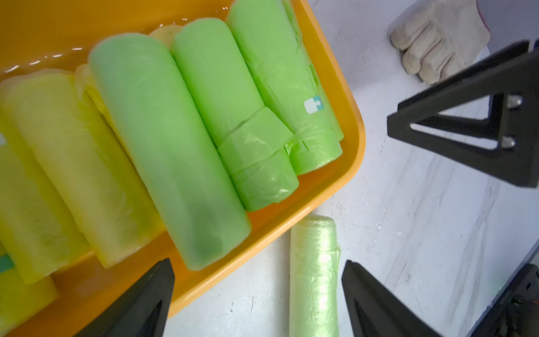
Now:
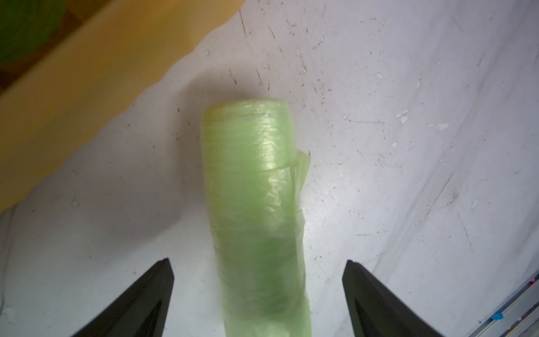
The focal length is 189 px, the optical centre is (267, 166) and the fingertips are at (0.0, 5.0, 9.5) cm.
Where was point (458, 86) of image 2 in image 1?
[404, 213]
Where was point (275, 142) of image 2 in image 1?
[328, 239]
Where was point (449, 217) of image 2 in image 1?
[407, 290]
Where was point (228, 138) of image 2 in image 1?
[308, 234]
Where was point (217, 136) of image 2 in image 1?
[303, 232]
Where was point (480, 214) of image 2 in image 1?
[424, 290]
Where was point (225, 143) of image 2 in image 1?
[306, 236]
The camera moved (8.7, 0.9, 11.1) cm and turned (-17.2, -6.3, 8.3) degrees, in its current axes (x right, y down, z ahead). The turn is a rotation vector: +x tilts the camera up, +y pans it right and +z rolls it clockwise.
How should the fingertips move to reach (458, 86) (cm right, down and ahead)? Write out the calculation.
Match in image 1: (404, 213)
Lens distortion: small, but non-square pixels can throw off triangulation
Depth by eye: about 14.1 cm
Right of the camera: about 14.4 cm
Down from the camera: about -5.6 cm
From the fingertips = (right, down, depth) - fingertips = (14.4, -5.6, 14.1) - (0.0, 5.0, 9.5) = (14.4, -10.6, 4.6) cm
If I closed now, would that point be between the fingertips? no
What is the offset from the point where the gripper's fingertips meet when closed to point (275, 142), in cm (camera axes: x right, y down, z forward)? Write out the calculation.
Match in image 1: (328, 239)
Lens distortion: small
Corrected for the turn = (328, 239) rotated by (17.2, 6.3, -8.3) degrees = (353, 170)
Disparity in x = 353 - 275 = 78 px
Pixels from centre = 353 - 267 = 86 px
Depth = (focal length * move right - pixels from centre * move ahead) / disparity = (189 * 8.7 - 86 * 11.1) / 78 = (1644.3 - 954.6) / 78 = 689.7 / 78 = 8.8 cm
Right of the camera = (x - centre x) * depth / focal length = (275 - 267) * 8.8 / 189 = 0.4 cm
Down from the camera = (y - centre y) * depth / focal length = (142 - 166) * 8.8 / 189 = -1.1 cm
From the fingertips = (right, down, depth) - fingertips = (0.4, -1.1, 8.8) - (0.0, 5.0, 9.5) = (0.4, -6.1, -0.7) cm
If I closed now, would that point be between the fingertips? no
